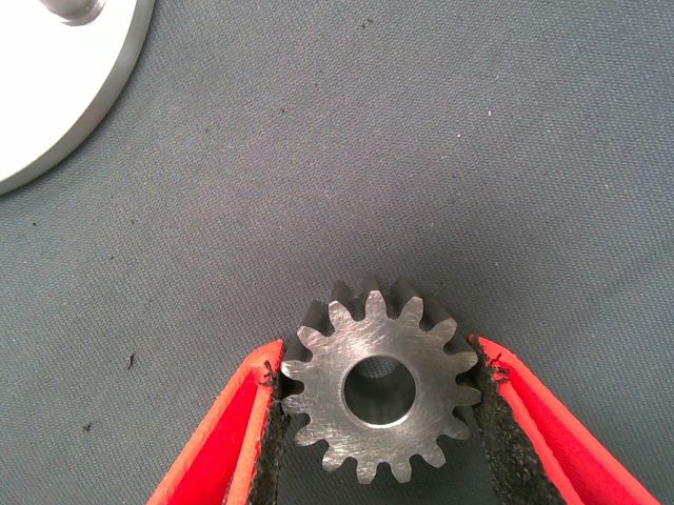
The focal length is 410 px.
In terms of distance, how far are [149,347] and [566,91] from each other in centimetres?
12.8

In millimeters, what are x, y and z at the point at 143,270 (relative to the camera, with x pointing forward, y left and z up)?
(108, 52, -3)

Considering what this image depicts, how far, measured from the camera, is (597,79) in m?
0.100

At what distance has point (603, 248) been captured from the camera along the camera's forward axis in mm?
103

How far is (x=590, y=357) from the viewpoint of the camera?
105 millimetres

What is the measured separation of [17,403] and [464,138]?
14.1 centimetres

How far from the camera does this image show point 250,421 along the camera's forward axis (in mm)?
71

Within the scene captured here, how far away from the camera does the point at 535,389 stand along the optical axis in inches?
2.91

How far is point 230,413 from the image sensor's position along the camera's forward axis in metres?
0.074

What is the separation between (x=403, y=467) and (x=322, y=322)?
0.034m

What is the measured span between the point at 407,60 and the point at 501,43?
0.94 inches

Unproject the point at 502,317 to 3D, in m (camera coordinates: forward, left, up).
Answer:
(0.106, -0.043, -0.015)

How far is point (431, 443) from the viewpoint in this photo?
8.2 cm

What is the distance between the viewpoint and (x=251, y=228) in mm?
106

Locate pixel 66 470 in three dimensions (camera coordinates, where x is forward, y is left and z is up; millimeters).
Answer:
(112, 77, -59)

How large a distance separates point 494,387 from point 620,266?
0.175 ft

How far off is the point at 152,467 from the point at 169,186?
0.079 m

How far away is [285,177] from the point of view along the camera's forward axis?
0.105 meters
